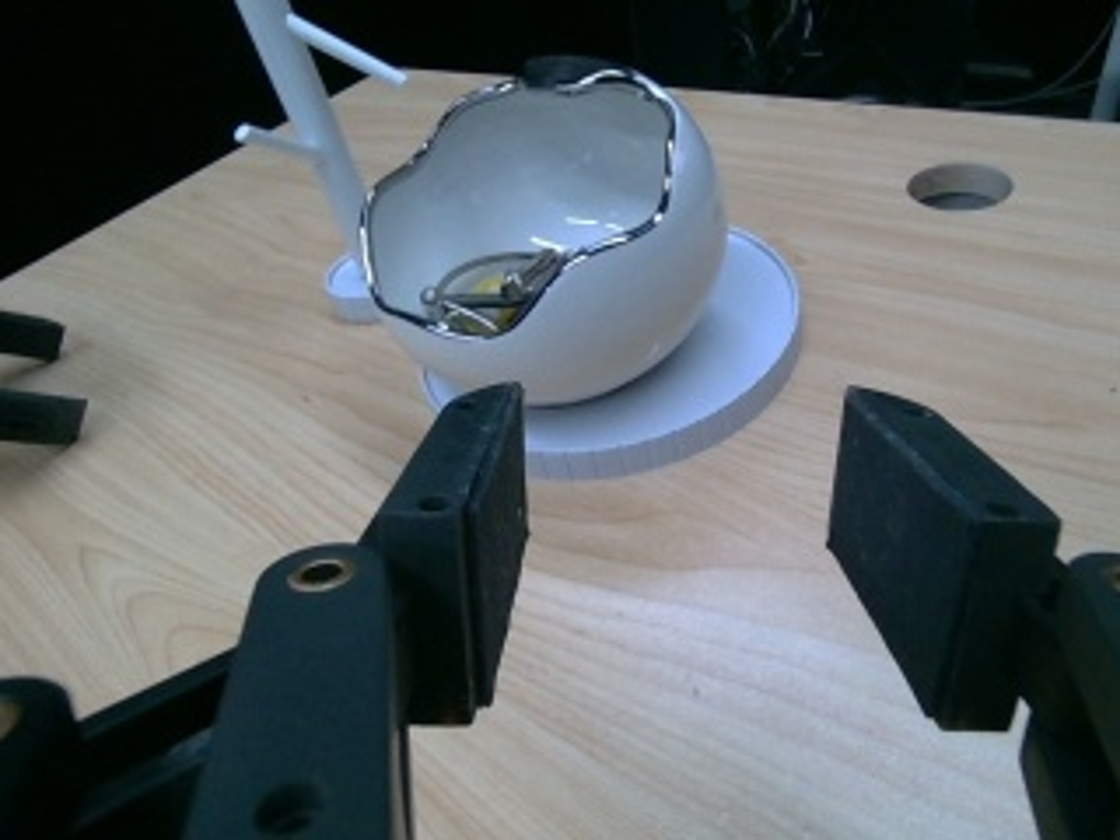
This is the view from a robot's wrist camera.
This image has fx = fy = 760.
1. How far does the camera sit from the white bowl?
341 mm
2. Is the width of the white bowl above 80 mm? Return a boolean.
True
